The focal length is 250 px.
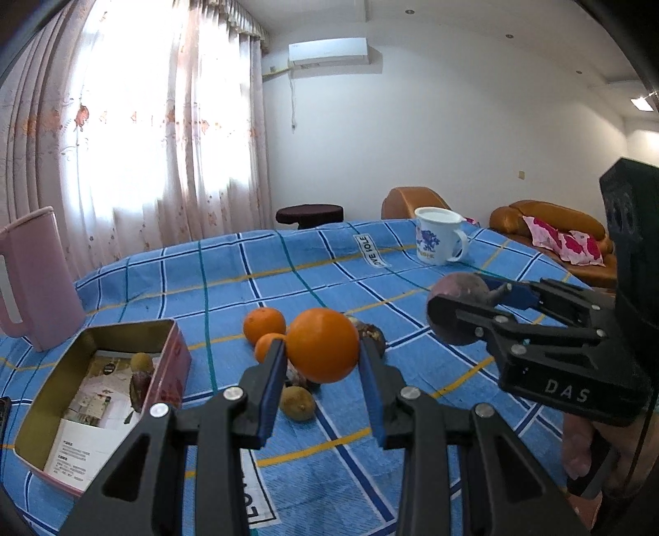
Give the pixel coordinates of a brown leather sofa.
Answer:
[550,219]

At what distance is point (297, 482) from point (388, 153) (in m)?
2.617

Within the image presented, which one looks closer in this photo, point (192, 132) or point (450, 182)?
point (192, 132)

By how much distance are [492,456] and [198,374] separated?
24.5cm

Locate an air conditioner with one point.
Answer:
(328, 50)

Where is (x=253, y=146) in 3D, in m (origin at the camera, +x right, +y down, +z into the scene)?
(-0.640, -1.260, 2.047)

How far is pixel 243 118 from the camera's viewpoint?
1.811 metres

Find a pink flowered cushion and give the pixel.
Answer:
(564, 243)

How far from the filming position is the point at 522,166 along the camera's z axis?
196.2cm

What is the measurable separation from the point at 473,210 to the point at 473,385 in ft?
8.958

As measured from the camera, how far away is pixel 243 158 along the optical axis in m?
1.944

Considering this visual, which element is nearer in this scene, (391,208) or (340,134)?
(391,208)

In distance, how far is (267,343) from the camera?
220 mm

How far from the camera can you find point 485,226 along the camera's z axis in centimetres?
233.5

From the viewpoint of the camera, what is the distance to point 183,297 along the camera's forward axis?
0.362 meters

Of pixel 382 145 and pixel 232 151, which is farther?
pixel 382 145

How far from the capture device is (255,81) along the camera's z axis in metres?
1.824

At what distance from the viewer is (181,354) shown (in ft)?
0.695

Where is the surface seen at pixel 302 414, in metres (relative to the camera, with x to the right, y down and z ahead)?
(-0.014, 0.098, 0.168)

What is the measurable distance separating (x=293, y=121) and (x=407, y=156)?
1220 millimetres
